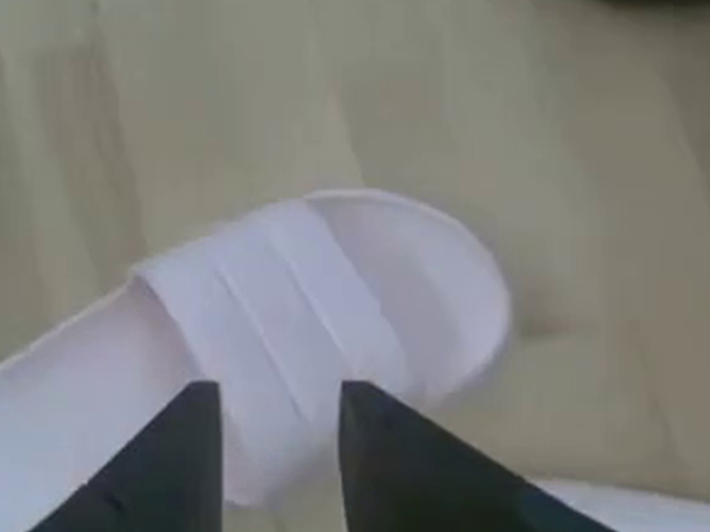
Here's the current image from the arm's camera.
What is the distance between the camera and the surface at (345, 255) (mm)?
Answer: Close to 327 millimetres.
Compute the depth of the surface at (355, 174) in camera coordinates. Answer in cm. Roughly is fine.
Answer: Estimated at 35 centimetres.
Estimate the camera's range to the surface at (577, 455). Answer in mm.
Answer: Roughly 344 millimetres from the viewpoint.
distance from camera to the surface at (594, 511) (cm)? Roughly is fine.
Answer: Its depth is about 7 centimetres.
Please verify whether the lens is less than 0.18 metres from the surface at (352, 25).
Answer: no
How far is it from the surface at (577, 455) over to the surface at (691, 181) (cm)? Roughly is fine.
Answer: ~13 centimetres
